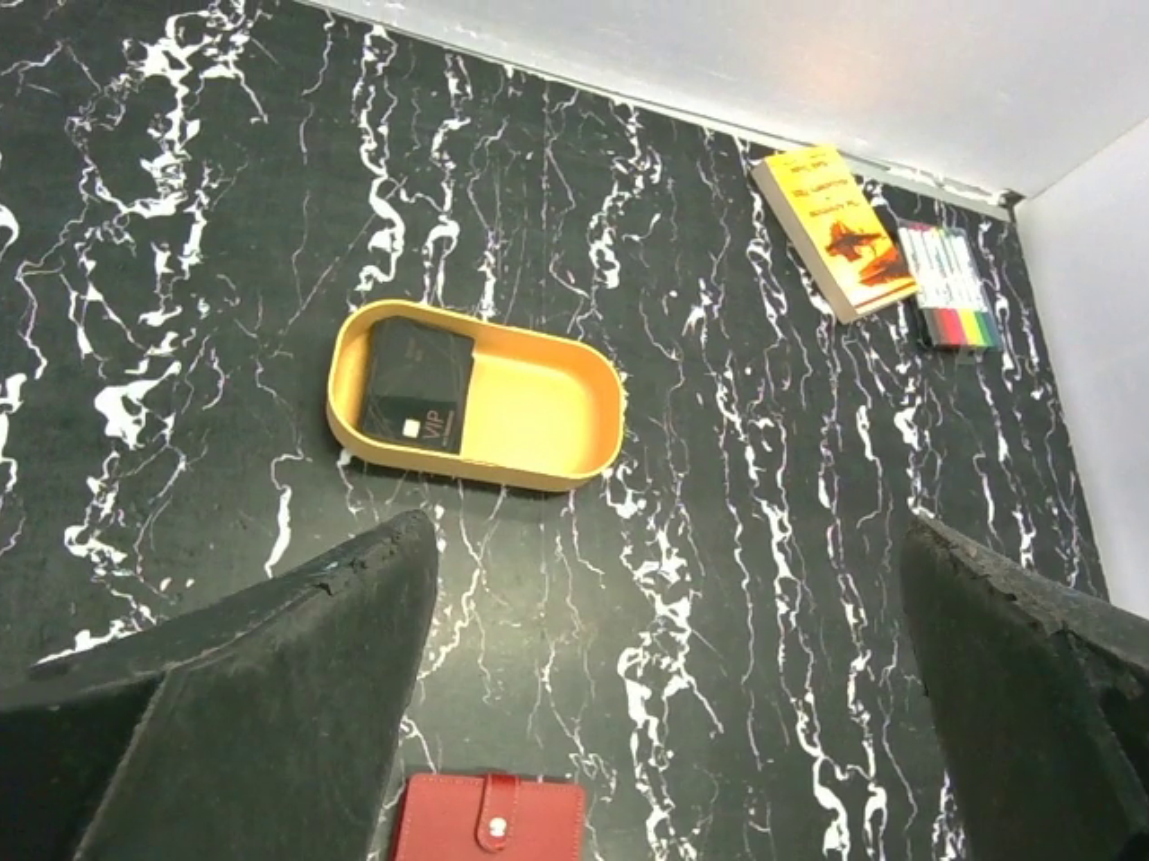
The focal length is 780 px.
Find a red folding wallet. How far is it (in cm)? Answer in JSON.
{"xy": [499, 817], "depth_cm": 43.9}
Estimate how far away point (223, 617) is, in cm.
9.2
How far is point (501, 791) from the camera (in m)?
0.45
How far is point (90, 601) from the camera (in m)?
0.41
